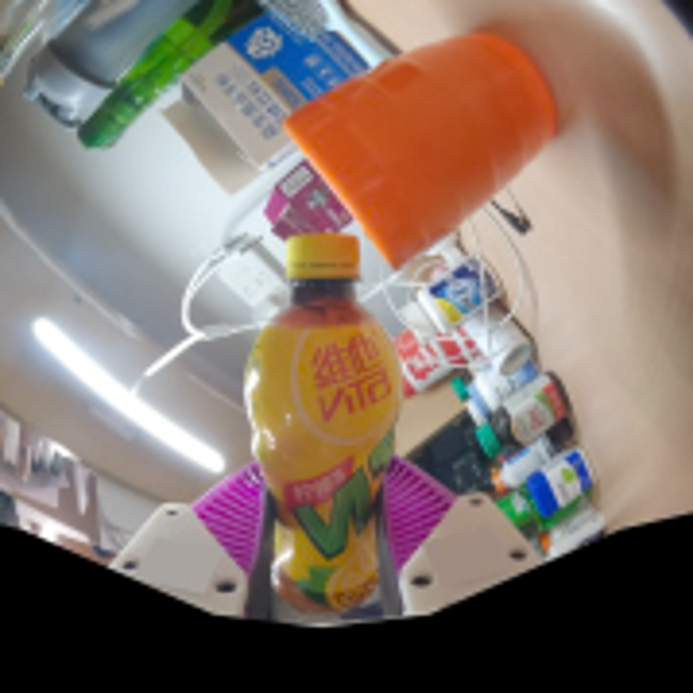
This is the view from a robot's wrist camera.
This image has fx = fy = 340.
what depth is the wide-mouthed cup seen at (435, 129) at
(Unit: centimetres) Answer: 8.8cm, roughly.
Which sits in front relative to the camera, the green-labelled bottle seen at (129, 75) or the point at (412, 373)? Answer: It's the green-labelled bottle seen at (129, 75).
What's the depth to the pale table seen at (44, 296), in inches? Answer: Roughly 12.2in.
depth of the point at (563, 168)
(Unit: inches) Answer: Close to 4.5in.
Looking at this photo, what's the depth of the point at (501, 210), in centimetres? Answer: About 20.1cm.
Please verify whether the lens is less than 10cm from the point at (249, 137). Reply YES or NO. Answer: NO
